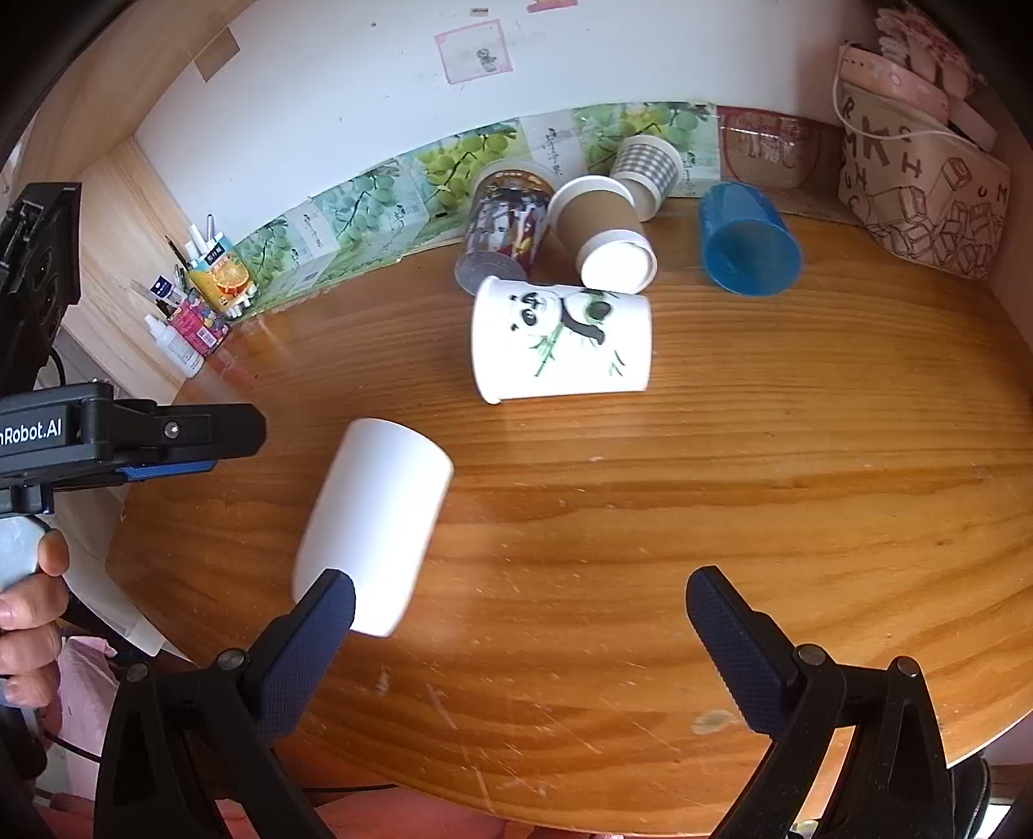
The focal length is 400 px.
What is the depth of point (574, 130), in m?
0.325
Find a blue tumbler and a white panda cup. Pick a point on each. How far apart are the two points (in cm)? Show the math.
Blue tumbler: at (751, 254), depth ≈ 23.1 cm
White panda cup: at (540, 339), depth ≈ 18.1 cm
Offset across the image ≈ 18.6 cm
Depth offset = 23.1 - 18.1 = 5.0 cm
Distance = √(offset across the image² + depth offset²) = √(18.6² + 5.0²) = 19.3 cm
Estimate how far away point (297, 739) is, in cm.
15.8
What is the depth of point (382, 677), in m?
0.171
